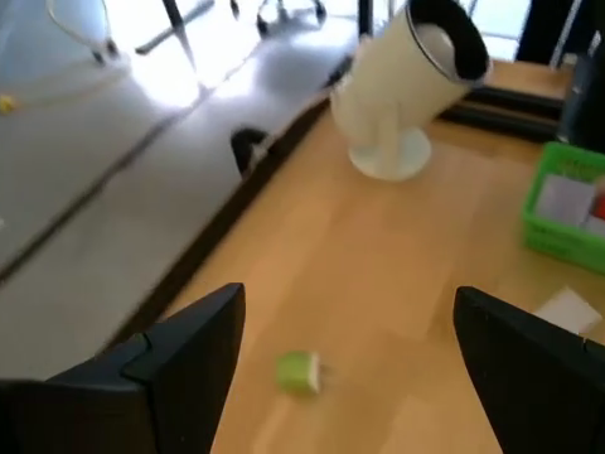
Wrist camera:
- What's the range from the camera to the spot at (503, 19) (centimetres)? Reply in plain English.
- I'd estimate 229 centimeters.
- Report the depth value at the spot at (543, 423). In centimetres, please. Reply in plain English.
- Looks like 7 centimeters.
- I want to know how far the spot at (556, 341) is from the camera. In centimetres, please. Reply in plain English.
- Close to 7 centimeters.
- In this picture, how far from the camera is the spot at (335, 40) (centimetres)? Reply in plain English.
- About 245 centimeters.
- Check: the spot at (318, 429) nearer than 18 centimeters to camera? Answer yes or no.
- no
- Judging from the image, how far is the spot at (318, 429) from the spot at (335, 40) (centimetres)? Reply in plain English.
- Just about 248 centimeters.
